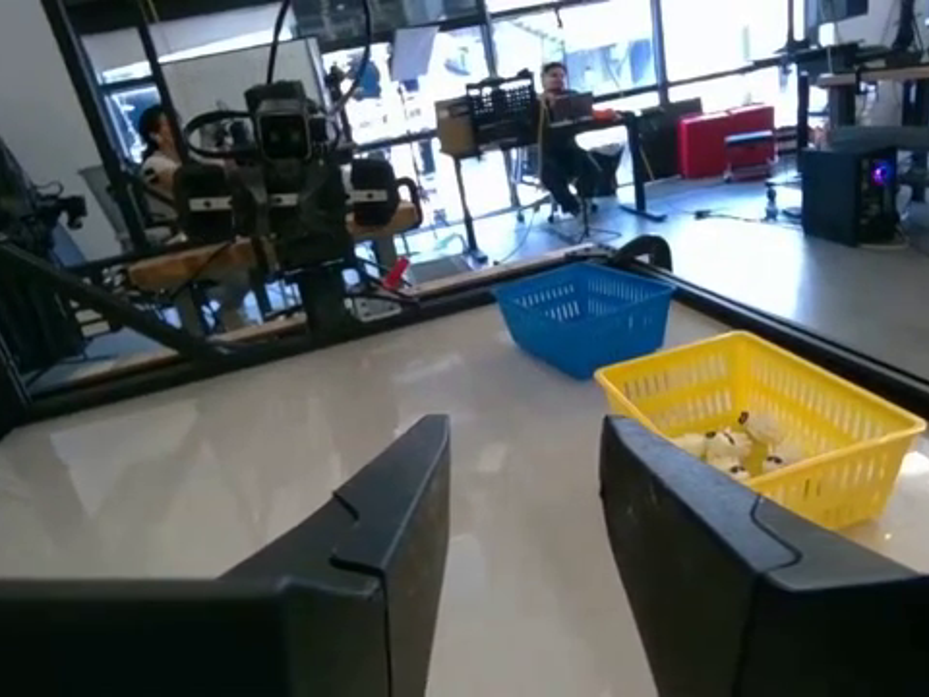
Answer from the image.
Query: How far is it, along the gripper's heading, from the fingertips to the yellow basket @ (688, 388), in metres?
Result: 0.29
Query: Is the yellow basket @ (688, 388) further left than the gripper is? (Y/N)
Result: N.
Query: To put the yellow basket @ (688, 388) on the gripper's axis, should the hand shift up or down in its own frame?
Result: down
